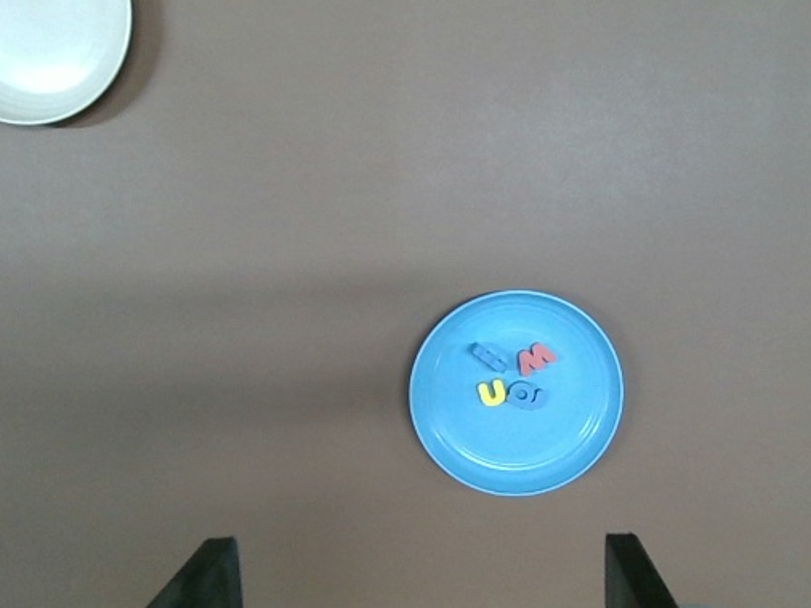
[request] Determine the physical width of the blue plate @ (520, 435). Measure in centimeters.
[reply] I'd put it at 19.7 centimeters.
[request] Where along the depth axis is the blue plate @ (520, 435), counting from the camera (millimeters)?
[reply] The blue plate @ (520, 435) sits about 599 millimeters away.
